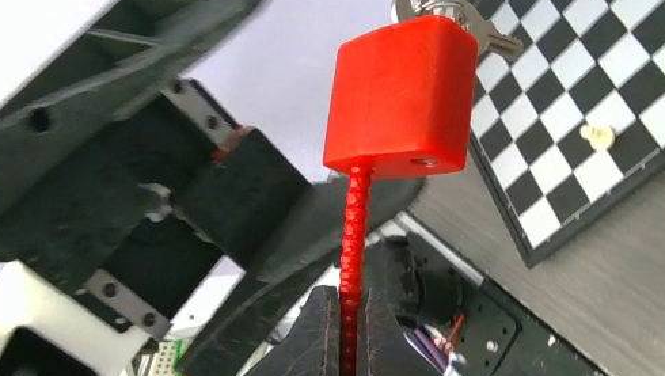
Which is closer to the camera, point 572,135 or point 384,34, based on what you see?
point 384,34

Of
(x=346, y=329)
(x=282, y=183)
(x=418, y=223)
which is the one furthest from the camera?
(x=418, y=223)

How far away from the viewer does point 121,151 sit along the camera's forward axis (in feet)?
0.74

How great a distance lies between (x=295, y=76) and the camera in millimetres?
799

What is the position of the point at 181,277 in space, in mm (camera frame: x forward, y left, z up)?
(249, 64, -38)

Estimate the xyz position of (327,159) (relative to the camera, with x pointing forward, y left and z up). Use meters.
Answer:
(0.139, 0.001, 0.006)

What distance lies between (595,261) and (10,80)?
0.62m

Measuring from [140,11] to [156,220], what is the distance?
0.08m

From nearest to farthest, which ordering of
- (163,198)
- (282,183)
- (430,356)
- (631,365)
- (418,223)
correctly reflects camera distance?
(163,198)
(282,183)
(631,365)
(430,356)
(418,223)

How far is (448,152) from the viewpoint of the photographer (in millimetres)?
124

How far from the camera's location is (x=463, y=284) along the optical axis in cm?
62.5

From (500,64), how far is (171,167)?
46.7 centimetres

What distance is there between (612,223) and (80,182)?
1.462ft

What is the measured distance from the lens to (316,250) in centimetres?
21.0

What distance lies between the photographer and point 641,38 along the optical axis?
0.49 meters

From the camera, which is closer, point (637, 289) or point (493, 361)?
point (637, 289)

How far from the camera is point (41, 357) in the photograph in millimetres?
219

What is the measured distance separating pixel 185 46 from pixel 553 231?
1.439ft

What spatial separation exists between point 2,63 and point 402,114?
64.1cm

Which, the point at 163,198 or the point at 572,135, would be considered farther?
the point at 572,135

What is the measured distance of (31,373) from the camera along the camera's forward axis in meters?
0.21

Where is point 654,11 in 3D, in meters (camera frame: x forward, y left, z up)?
(0.488, -0.272, 0.148)

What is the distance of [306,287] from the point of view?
226mm
